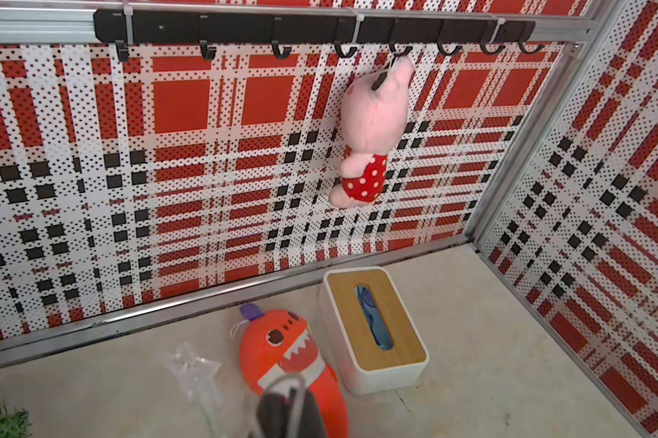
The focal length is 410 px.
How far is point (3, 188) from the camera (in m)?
0.482
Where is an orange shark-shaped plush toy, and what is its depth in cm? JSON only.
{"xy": [279, 349], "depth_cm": 55.6}
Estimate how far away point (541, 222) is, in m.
0.837
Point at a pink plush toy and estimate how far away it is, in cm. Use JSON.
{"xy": [372, 118], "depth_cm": 51.7}
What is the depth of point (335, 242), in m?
0.848
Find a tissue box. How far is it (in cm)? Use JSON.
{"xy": [372, 370], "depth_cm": 59.3}
